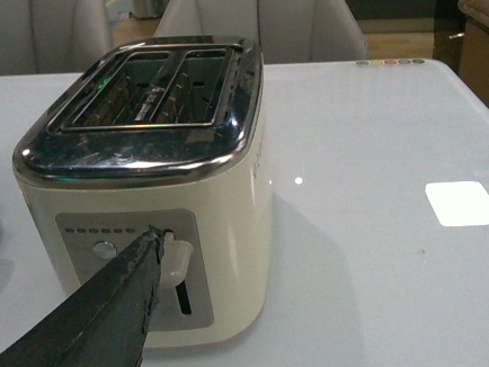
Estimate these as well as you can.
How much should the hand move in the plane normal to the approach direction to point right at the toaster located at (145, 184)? Left: 9.2 centimeters / down: 8.3 centimeters.
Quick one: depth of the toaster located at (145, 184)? 25.5 centimeters.
